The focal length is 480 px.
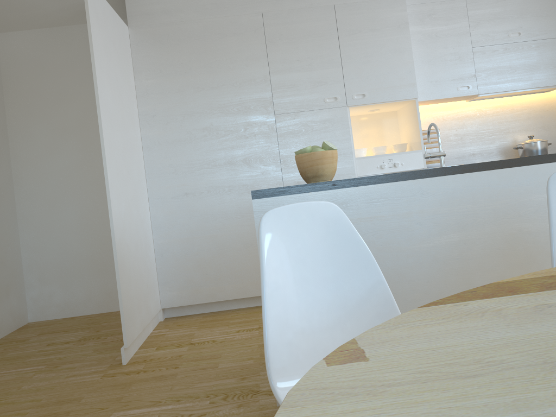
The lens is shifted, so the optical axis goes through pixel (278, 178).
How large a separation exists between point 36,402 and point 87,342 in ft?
3.36

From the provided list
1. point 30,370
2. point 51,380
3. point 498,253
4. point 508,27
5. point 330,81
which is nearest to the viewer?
point 498,253

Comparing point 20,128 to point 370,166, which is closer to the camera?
point 370,166

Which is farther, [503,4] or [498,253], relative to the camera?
[503,4]

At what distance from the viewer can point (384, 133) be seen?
179 inches

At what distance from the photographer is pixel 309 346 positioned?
45.0 inches

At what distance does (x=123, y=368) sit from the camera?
2.84 metres

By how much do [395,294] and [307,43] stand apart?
247cm

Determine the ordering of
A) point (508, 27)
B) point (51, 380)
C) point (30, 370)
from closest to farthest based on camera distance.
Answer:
point (51, 380) → point (30, 370) → point (508, 27)

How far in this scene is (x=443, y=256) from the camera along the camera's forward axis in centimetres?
214

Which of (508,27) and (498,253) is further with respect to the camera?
(508,27)

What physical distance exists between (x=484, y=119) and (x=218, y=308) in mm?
3022

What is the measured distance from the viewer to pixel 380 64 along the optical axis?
398cm

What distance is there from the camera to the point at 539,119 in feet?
15.1

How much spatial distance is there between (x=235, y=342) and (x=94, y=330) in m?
1.41

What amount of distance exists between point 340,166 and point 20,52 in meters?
3.15

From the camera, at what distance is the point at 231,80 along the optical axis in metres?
3.94

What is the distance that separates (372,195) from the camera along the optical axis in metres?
2.14

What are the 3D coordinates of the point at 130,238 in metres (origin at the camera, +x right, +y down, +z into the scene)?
(-1.00, 0.41, 3.25)

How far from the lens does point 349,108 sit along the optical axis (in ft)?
13.3

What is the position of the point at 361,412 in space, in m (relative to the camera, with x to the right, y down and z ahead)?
(0.08, 0.22, 0.45)

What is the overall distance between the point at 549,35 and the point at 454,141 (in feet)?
3.97

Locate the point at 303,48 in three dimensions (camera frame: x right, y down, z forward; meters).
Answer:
(0.21, -1.07, 3.96)
